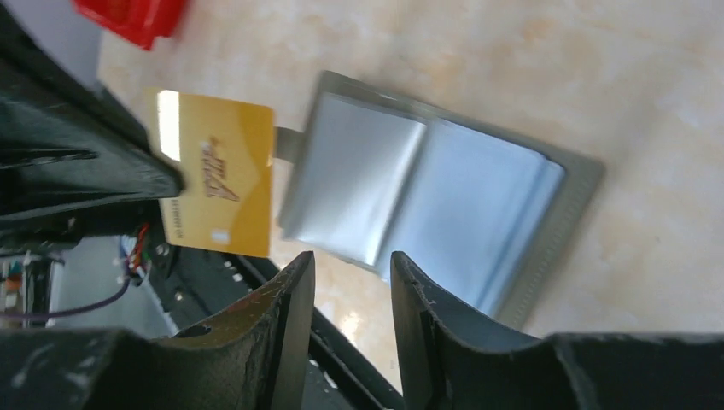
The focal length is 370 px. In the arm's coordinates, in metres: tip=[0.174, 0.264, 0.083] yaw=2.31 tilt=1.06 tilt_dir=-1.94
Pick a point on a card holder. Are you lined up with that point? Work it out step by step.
Card holder: pixel (428, 205)
Spot straight below the gripper: (426, 248)
Offset right in the image ~ 0.002 m
Offset up in the image ~ 0.023 m
Image right, in the arm's axes = (cos(yaw), sin(yaw)) = (cos(2.31), sin(2.31)) = (-0.674, 0.739)
Image up, in the arm's axes = (-sin(yaw), cos(yaw)) = (-0.739, -0.674)
Move = offset right * image right + offset up * image up = 0.002 * (-0.674, 0.739) + 0.023 * (-0.739, -0.674) = (-0.018, -0.014) m
New position = tip + move = (0.174, 0.264) + (-0.018, -0.014) = (0.156, 0.250) m
Length of the move = sqrt((-0.018)**2 + (-0.014)**2) = 0.023 m
Lined up (within 0.02 m)? 0.023 >= 0.02, so no
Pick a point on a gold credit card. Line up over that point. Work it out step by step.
Gold credit card: pixel (217, 184)
Spot straight below the gripper: (426, 248)
Offset right in the image ~ -0.064 m
Offset up in the image ~ 0.031 m
Image right, in the arm's axes = (cos(yaw), sin(yaw)) = (cos(2.31), sin(2.31)) = (-0.674, 0.739)
Image up, in the arm's axes = (-sin(yaw), cos(yaw)) = (-0.739, -0.674)
Move = offset right * image right + offset up * image up = -0.064 * (-0.674, 0.739) + 0.031 * (-0.739, -0.674) = (0.020, -0.068) m
New position = tip + move = (0.174, 0.264) + (0.020, -0.068) = (0.194, 0.196) m
Length of the move = sqrt(0.020**2 + (-0.068)**2) = 0.071 m
Lined up before the move (within 0.02 m)? 0.071 >= 0.02, so no
